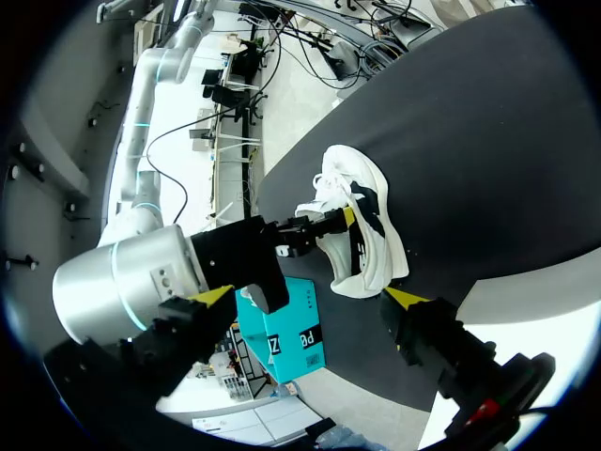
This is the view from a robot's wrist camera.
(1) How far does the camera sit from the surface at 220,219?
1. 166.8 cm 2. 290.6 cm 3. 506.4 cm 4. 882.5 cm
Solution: 2
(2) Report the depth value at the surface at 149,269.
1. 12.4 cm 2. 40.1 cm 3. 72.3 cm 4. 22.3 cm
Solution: 1
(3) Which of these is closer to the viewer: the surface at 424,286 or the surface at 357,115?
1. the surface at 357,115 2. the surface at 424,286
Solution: 2
